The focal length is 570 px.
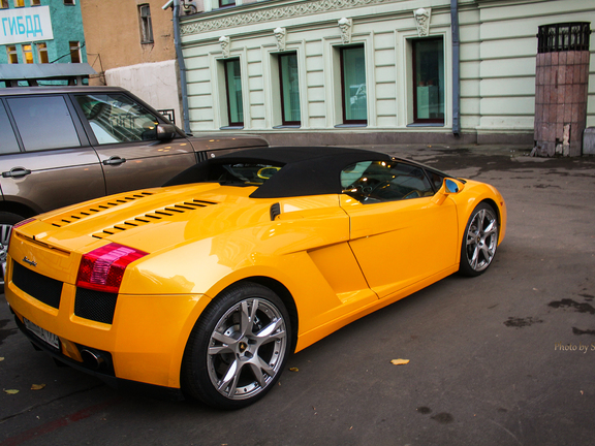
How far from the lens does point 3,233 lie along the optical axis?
5.24m

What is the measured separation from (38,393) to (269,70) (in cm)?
1618

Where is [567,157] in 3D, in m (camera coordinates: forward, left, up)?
(11.91, -5.64, 1.37)

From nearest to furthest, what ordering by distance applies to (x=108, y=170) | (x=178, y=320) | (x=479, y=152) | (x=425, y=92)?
(x=178, y=320)
(x=108, y=170)
(x=479, y=152)
(x=425, y=92)

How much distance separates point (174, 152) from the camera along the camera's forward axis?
20.7 ft

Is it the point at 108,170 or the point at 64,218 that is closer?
the point at 64,218

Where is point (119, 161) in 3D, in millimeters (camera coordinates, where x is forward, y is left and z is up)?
(5869, 1828, 630)

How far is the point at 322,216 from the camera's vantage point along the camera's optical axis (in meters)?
3.66

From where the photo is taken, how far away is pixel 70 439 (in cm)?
294

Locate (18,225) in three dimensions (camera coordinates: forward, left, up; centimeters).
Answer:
(379, 185, -2)

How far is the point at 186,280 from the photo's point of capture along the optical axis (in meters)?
2.88

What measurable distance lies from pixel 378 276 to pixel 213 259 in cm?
143

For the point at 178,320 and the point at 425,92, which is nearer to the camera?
the point at 178,320

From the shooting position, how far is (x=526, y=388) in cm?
322

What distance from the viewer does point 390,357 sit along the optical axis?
3.69 m

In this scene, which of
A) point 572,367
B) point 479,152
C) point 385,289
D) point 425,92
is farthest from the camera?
point 425,92

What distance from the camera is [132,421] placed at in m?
3.10

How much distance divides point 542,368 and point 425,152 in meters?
11.2

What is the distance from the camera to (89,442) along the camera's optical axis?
2910mm

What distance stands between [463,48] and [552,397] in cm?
1316

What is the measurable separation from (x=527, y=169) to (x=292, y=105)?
9.72 m

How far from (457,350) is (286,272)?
1.31 m

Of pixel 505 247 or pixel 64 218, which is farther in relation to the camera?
pixel 505 247
